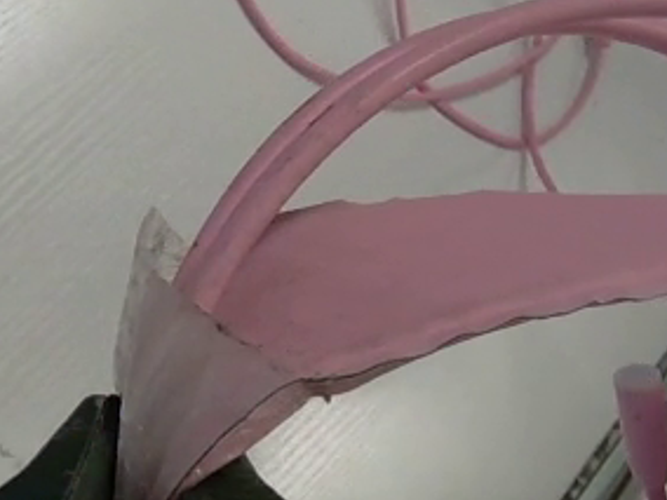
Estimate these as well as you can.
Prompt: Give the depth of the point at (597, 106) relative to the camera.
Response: Estimated at 475 millimetres.

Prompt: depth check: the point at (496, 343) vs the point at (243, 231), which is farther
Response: Probably the point at (496, 343).

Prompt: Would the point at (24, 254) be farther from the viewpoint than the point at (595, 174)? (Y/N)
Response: N

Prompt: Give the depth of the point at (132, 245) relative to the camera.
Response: It's 340 millimetres away.

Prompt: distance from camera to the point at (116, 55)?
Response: About 349 millimetres from the camera.

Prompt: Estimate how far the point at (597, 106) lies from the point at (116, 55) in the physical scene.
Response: Roughly 244 millimetres in a straight line.

